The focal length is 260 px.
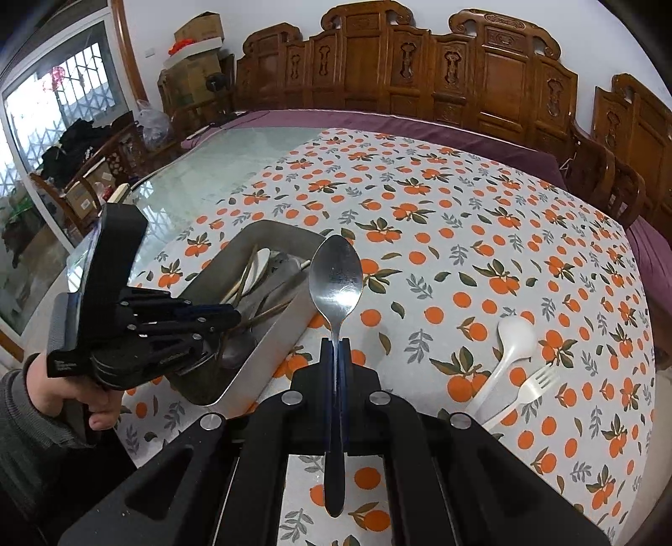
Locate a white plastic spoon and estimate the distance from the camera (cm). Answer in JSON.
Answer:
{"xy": [510, 348], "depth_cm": 20.0}

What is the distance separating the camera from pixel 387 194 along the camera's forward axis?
1.311 ft

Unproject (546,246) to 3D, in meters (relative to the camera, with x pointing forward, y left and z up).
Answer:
(0.297, -0.325, 0.057)

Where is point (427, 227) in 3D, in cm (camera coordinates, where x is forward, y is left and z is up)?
(34.2, -13.1, 7.9)

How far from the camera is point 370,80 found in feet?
3.295

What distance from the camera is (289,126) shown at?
1.052 meters

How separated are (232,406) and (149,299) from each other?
0.396 ft

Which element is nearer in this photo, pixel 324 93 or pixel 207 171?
pixel 207 171

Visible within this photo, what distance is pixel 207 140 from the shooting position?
80.3 centimetres

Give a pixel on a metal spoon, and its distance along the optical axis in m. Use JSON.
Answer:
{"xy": [335, 281], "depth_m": 0.139}

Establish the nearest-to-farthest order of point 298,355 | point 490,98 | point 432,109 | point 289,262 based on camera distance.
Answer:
point 298,355, point 289,262, point 490,98, point 432,109

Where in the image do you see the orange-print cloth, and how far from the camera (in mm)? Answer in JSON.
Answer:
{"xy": [462, 235], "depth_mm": 325}

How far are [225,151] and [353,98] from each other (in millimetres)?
843

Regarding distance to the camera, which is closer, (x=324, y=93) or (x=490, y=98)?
(x=490, y=98)

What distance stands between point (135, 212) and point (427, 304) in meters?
0.271

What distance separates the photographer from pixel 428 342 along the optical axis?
240mm

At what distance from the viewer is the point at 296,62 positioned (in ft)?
3.703

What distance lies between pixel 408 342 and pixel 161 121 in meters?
2.082

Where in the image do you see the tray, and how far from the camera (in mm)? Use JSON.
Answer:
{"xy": [273, 348], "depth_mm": 220}

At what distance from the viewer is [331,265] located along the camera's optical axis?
140 millimetres

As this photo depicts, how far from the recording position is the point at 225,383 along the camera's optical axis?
0.758ft
